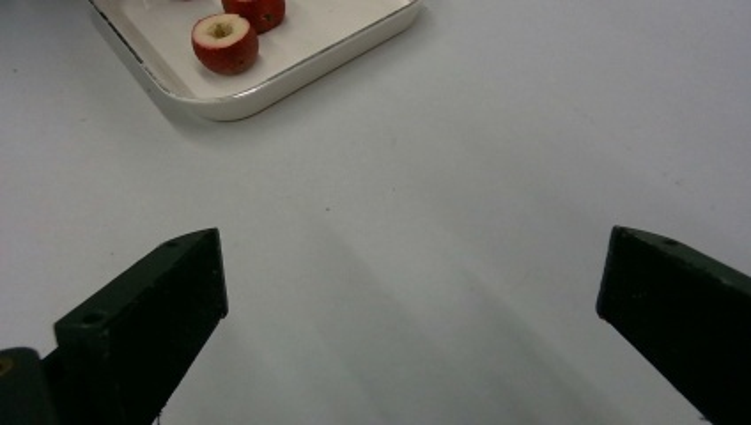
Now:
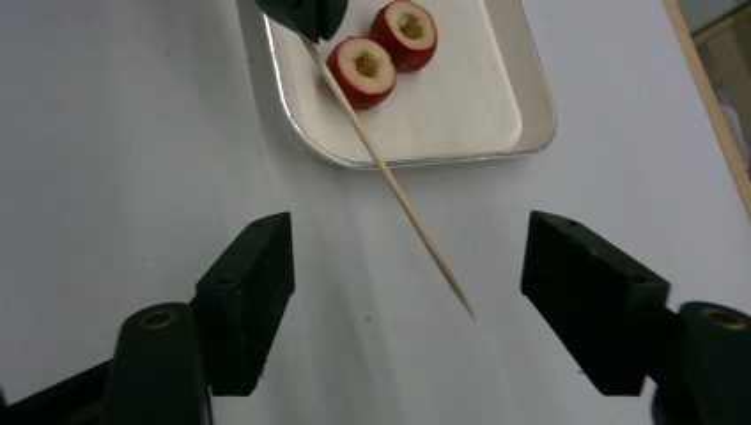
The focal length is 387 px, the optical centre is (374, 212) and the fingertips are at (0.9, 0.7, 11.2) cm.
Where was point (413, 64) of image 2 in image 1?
[271, 14]
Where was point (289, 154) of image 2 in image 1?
[202, 129]
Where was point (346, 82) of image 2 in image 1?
[207, 49]
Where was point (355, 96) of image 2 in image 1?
[224, 56]
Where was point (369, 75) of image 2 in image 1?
[226, 35]
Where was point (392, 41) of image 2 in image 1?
[237, 6]
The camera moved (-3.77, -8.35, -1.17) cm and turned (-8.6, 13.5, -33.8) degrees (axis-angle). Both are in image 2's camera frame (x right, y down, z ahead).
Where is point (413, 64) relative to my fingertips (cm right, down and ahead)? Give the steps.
Match in image 1: (271, 14)
Lens distortion: small
Corrected for the turn = (271, 14) rotated by (8.6, -13.5, 33.8) degrees = (328, -136)
Shift in y = -136 − 64 = -200 px
Pixels from centre = -136 − 212 = -348 px
Depth = (focal length × move down − pixels from centre × move ahead) / shift = (387 × (-8.35) − (-348) × (-1.17)) / (-200) = (-3231.45 − 407.16) / (-200) = -3638.61 / (-200) = 18.2 cm
Right of the camera = (x − centre x) × depth / focal length = (413 − 374) × 18.2 / 387 = 1.8 cm
Down from the camera = (y − centre y) × depth / focal length = (64 − 212) × 18.2 / 387 = -7.0 cm
From the fingertips = (right, down, depth) − fingertips = (1.8, -7.0, 18.2) − (0.9, 0.7, 11.2) = (0.9, -7.7, 7.0) cm
Would the fingertips close on that exact spot? no
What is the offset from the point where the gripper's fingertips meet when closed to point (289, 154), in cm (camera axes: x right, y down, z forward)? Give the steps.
Match in image 1: (202, 129)
Lens distortion: small
Corrected for the turn = (202, 129) rotated by (8.6, -13.5, 33.8) degrees = (181, -77)
Shift in y = -77 − 154 = -231 px
Pixels from centre = -77 − 212 = -289 px
Depth = (focal length × move down − pixels from centre × move ahead) / shift = (387 × (-8.35) − (-289) × (-1.17)) / (-231) = (-3231.45 − 338.13) / (-231) = -3569.58 / (-231) = 15.5 cm
Right of the camera = (x − centre x) × depth / focal length = (289 − 374) × 15.5 / 387 = -3.4 cm
Down from the camera = (y − centre y) × depth / focal length = (154 − 212) × 15.5 / 387 = -2.3 cm
From the fingertips = (right, down, depth) − fingertips = (-3.4, -2.3, 15.5) − (0.9, 0.7, 11.2) = (-4.3, -3.0, 4.3) cm
Would the fingertips close on that exact spot? no
